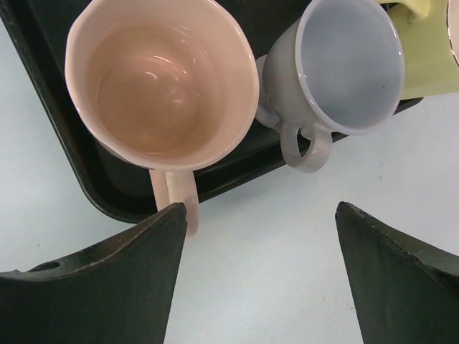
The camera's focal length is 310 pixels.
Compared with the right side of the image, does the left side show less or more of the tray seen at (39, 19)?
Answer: more
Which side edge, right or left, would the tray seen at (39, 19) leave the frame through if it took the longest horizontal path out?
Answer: right
